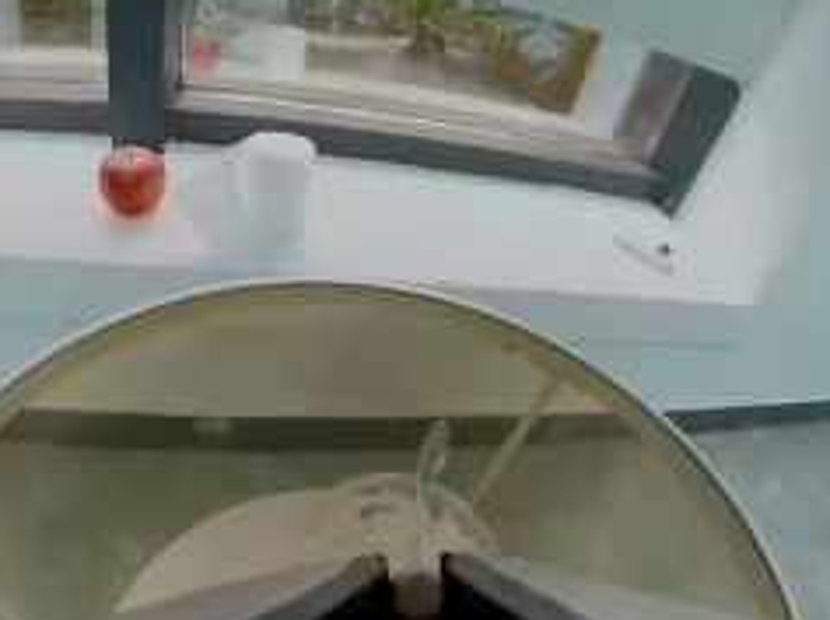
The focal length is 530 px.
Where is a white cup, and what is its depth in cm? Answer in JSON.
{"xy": [271, 180], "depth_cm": 56.6}
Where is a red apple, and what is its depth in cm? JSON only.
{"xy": [127, 180], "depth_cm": 54.4}
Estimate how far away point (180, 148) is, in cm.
71.3
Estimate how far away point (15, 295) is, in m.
0.516
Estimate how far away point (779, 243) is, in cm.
72.4
